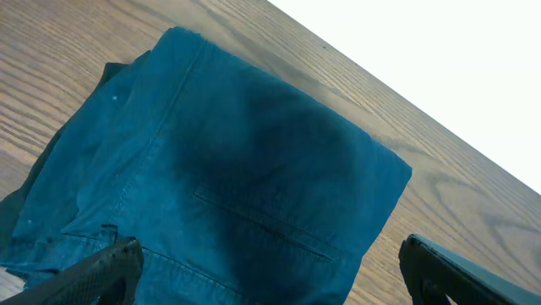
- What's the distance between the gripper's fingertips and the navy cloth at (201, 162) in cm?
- 15.4 cm
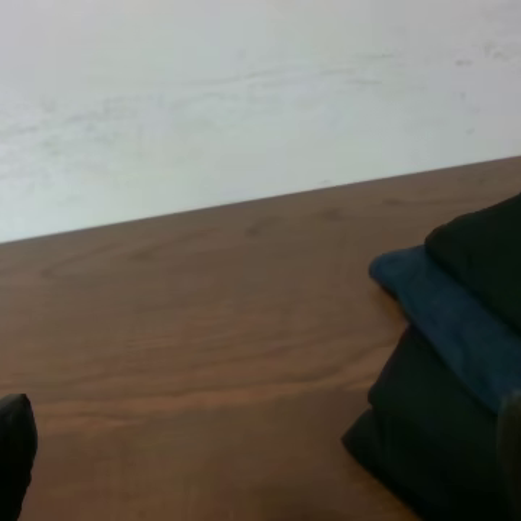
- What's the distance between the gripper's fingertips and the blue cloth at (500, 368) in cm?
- 22.9 cm
